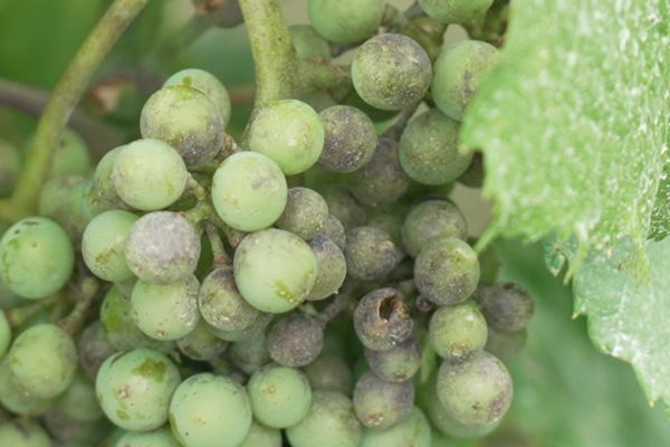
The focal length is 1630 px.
**Question:** Camera-to-green grape @ (x=184, y=122) range (cm)? No need to be exact.
**Answer:** approx. 24 centimeters

